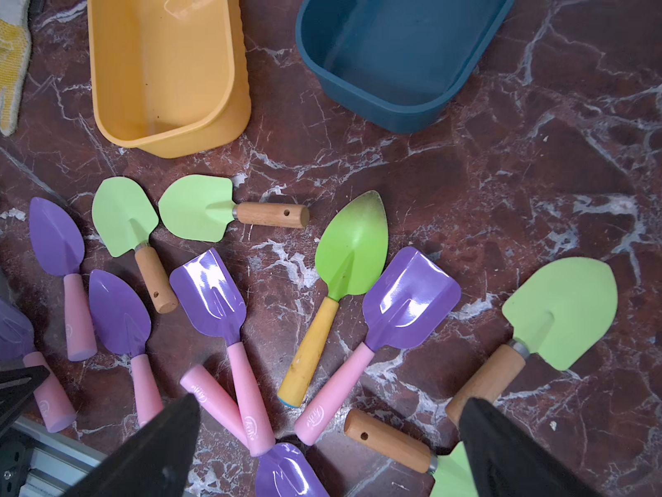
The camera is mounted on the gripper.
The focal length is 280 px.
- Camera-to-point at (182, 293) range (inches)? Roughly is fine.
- 12 inches
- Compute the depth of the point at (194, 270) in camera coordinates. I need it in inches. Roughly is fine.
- 12 inches
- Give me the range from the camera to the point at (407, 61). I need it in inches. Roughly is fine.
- 12 inches
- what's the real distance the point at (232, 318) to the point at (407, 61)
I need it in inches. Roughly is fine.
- 13 inches
